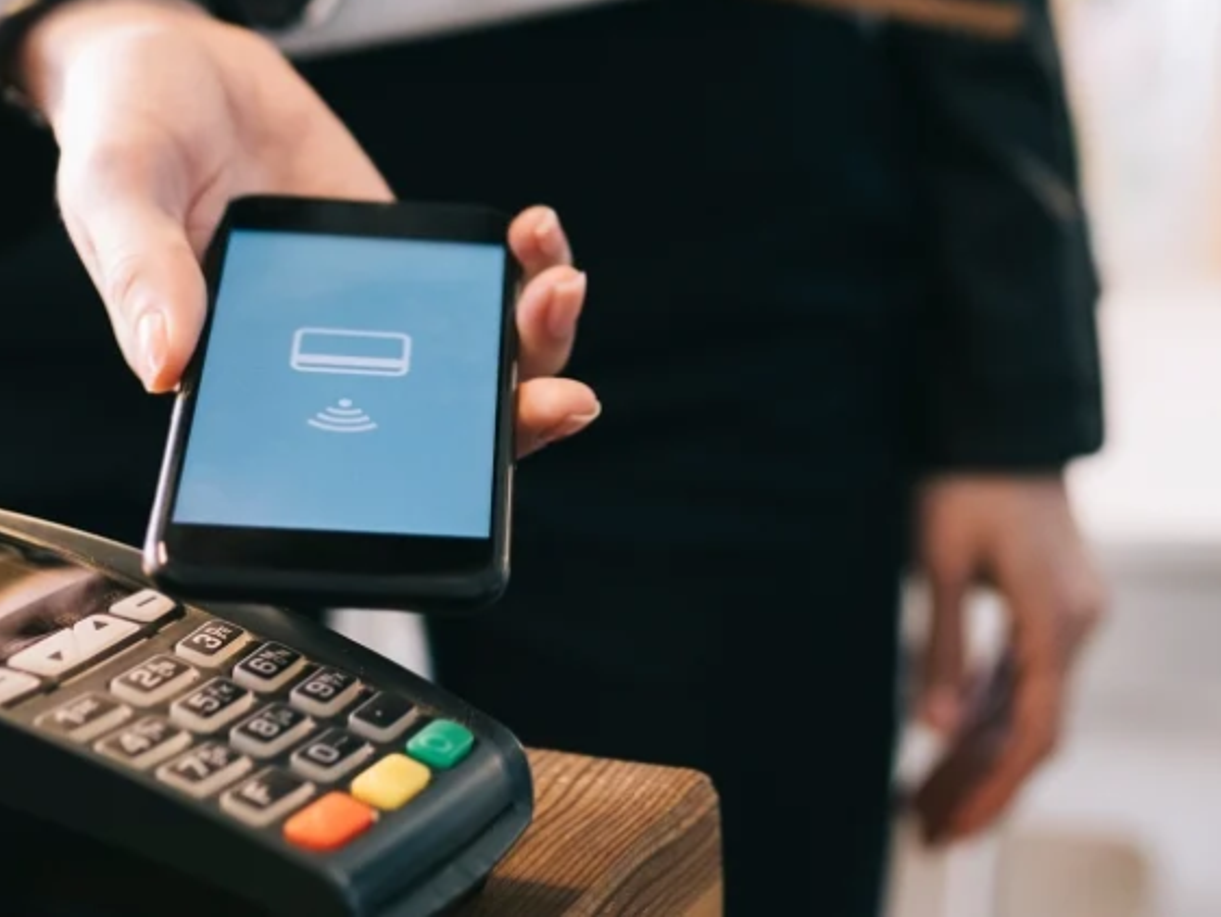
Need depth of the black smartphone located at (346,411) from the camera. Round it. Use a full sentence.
The camera sees the black smartphone located at (346,411) at a depth of 60cm.
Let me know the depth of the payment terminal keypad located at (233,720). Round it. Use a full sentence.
Seen from the camera, the payment terminal keypad located at (233,720) lies at a depth of 53cm.
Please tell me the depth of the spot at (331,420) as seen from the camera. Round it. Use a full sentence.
The z-distance from the camera to the spot at (331,420) is 60cm.
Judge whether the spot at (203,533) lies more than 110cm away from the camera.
No.
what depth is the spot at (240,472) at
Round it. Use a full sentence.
The distance between the lens and the spot at (240,472) is 58cm.
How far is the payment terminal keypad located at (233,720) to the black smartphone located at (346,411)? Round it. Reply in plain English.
Straight-line distance, the payment terminal keypad located at (233,720) to the black smartphone located at (346,411): 9cm.
